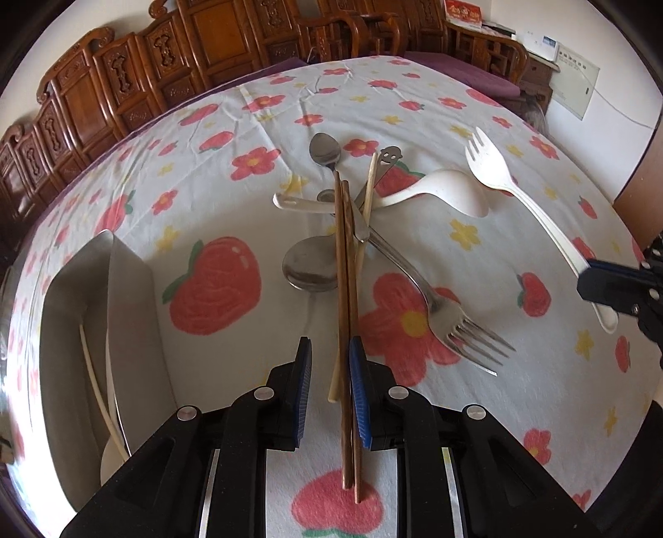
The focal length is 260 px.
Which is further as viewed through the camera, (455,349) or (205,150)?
(205,150)

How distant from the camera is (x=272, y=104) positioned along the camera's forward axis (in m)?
0.308

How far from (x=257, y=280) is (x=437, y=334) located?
0.392ft

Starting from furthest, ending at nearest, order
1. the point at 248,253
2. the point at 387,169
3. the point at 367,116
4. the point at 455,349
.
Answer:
the point at 367,116
the point at 387,169
the point at 248,253
the point at 455,349

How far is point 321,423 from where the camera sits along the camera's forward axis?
0.402 ft

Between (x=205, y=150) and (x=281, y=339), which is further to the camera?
(x=205, y=150)

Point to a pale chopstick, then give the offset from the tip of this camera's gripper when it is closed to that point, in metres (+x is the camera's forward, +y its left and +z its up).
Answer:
(369, 193), offset (0.049, -0.028, 0.100)

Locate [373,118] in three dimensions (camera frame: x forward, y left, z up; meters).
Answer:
(0.257, -0.050, 0.194)

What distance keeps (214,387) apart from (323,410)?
0.225ft

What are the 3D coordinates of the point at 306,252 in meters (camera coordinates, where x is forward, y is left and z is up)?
(0.159, 0.015, 0.019)

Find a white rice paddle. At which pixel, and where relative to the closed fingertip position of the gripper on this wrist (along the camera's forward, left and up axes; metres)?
(446,193), offset (0.033, -0.084, 0.099)

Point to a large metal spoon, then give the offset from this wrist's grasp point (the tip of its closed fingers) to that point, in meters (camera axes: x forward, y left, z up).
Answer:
(308, 266), offset (0.023, 0.013, 0.044)

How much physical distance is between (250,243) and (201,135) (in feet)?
0.820

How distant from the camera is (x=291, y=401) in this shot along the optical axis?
7.7 centimetres

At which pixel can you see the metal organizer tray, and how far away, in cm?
(128, 297), 13.0 cm

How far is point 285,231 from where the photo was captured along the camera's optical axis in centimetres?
18.4

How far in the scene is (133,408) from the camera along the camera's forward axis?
3.47 inches

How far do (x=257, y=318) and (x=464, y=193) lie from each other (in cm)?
16.9

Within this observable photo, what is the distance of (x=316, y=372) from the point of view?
136 millimetres

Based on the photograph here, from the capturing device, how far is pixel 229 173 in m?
0.229

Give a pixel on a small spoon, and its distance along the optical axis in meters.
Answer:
(326, 151), 0.217 meters

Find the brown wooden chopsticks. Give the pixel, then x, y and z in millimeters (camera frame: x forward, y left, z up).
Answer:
(345, 289), at (143, -8, -4)

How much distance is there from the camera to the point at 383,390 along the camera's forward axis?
0.083 metres
